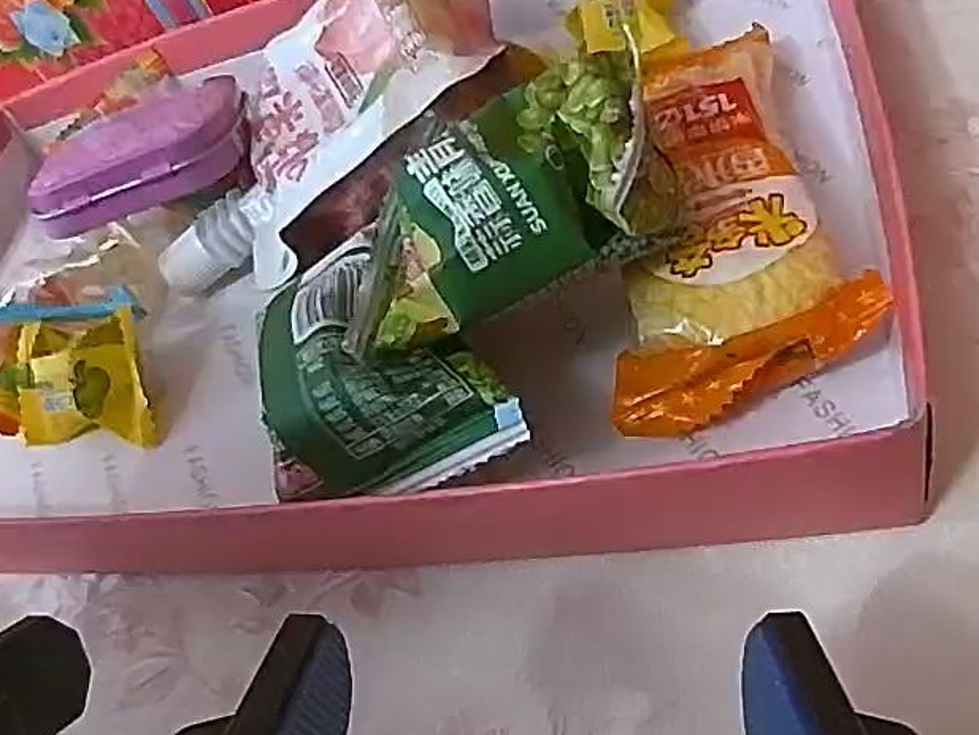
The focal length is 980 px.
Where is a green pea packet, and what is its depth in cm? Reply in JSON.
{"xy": [552, 181], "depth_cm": 15.2}
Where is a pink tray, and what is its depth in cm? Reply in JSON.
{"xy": [870, 475], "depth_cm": 13.8}
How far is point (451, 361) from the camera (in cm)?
16.4
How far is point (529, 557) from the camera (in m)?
0.168
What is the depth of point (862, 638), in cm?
14.4
